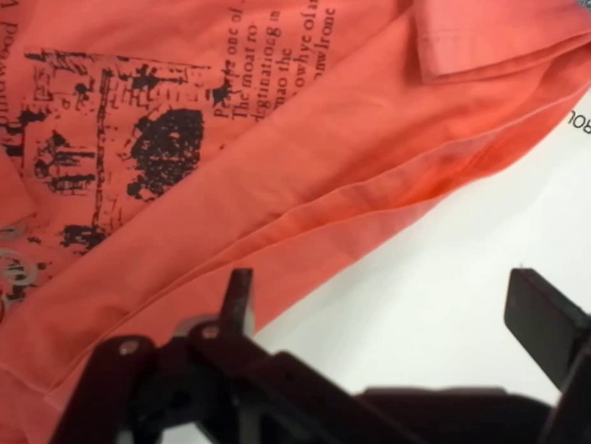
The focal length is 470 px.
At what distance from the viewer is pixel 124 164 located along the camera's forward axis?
0.239 meters

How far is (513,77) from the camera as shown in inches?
8.72

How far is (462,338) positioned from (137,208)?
0.638 ft

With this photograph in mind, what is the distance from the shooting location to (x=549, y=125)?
0.739 feet

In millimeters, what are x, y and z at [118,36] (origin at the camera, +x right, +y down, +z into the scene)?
(-83, -87, 220)

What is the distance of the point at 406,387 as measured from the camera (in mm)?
279

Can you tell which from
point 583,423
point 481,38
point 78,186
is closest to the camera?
point 583,423

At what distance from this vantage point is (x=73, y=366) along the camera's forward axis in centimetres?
25.6

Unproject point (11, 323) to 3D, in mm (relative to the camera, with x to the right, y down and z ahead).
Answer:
(-151, 54, 246)

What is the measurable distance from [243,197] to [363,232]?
0.212ft

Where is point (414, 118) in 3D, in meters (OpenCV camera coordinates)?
(0.058, -0.050, 0.228)

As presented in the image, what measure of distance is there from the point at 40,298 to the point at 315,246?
149mm

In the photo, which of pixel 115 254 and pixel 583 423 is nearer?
pixel 583 423

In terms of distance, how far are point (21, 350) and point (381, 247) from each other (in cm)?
20.0

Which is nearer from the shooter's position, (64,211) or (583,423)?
(583,423)

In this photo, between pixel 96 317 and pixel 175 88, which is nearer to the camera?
pixel 175 88

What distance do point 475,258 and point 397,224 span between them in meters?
0.051

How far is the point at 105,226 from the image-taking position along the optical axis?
0.245 metres

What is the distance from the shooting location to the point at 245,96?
229 millimetres

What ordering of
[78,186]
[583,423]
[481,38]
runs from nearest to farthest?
[583,423], [481,38], [78,186]

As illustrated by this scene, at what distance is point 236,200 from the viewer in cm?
24.1

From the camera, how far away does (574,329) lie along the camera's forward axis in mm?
125

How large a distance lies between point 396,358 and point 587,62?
17.9 centimetres
